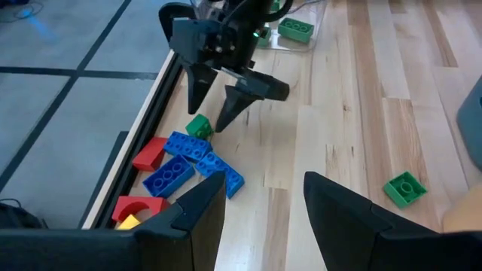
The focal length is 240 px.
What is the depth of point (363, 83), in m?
0.411
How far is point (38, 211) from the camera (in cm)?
126.1
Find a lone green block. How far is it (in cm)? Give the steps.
Location: (404, 187)
Edges: (390, 199), (417, 180)
Span in pixels = √((417 − 390)² + (199 − 180)²) = 33 px
Actual span ≈ 3.9 cm
Distance from the camera = focal length × actual span ÷ span in pixels = 240 × 3.9 ÷ 33 = 28.4 cm
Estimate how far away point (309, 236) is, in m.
0.293
